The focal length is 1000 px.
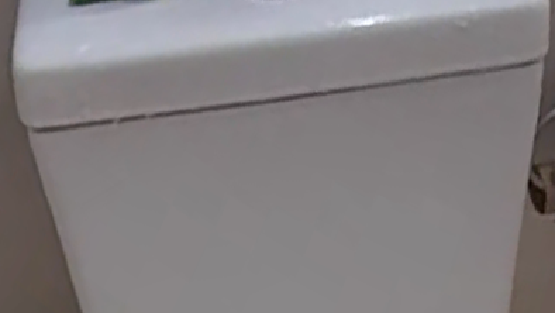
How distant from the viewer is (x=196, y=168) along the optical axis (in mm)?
679

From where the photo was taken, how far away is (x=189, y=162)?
670 mm

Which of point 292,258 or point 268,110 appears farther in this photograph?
point 292,258

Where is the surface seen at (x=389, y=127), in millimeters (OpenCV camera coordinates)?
(70, -18, 623)

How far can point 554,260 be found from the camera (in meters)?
0.886

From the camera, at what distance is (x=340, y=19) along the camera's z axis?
1.987 ft

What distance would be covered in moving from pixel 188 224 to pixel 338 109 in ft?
0.576

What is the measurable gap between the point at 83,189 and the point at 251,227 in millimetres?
141

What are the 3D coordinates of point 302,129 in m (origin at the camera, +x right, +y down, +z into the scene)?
(0.015, -0.017, 0.628)

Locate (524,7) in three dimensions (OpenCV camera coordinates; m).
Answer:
(0.149, -0.089, 0.597)

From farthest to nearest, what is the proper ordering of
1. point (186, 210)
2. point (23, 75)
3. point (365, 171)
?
point (186, 210), point (365, 171), point (23, 75)

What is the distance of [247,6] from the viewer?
630 mm

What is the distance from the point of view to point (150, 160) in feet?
2.123

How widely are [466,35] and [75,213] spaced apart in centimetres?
27.8

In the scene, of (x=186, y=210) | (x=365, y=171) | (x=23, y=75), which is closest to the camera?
(x=23, y=75)

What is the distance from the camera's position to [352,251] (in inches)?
28.51

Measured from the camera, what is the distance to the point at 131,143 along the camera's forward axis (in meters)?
0.624

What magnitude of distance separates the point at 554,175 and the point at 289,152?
265mm

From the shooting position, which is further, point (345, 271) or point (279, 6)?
point (345, 271)

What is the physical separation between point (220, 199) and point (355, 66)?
0.533ft

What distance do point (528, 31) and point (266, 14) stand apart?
6.35 inches

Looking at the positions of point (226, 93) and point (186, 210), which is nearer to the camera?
point (226, 93)

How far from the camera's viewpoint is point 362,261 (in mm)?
732
